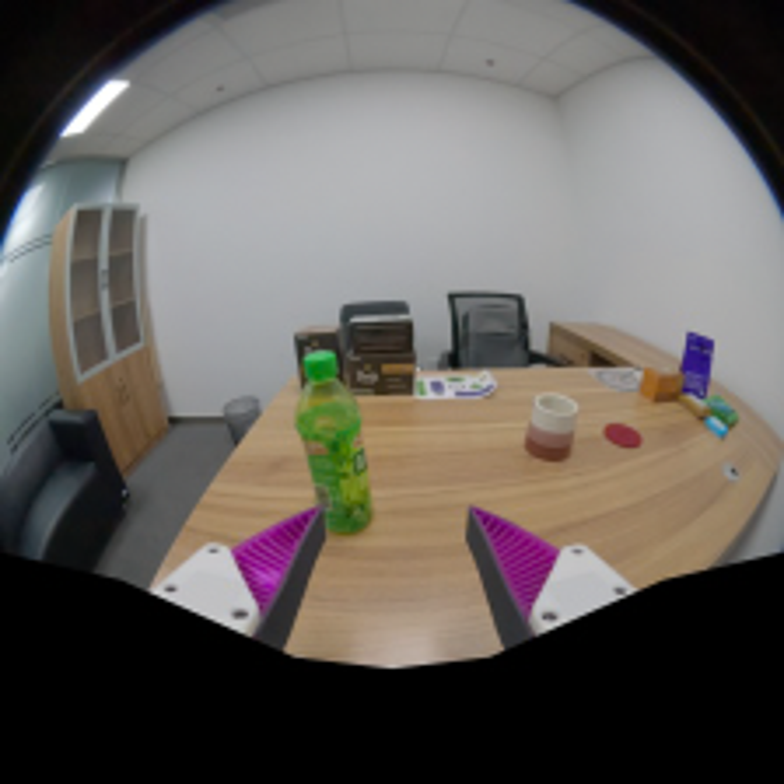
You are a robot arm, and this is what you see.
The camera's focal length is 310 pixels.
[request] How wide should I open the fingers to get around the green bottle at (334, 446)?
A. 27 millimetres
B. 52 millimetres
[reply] B
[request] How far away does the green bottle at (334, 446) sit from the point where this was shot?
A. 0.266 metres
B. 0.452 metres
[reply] A
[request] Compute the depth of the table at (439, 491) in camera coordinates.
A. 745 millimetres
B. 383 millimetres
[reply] B
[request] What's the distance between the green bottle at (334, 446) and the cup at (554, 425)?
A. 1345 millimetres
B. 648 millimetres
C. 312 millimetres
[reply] C
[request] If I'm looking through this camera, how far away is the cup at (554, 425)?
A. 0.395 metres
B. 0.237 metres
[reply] A
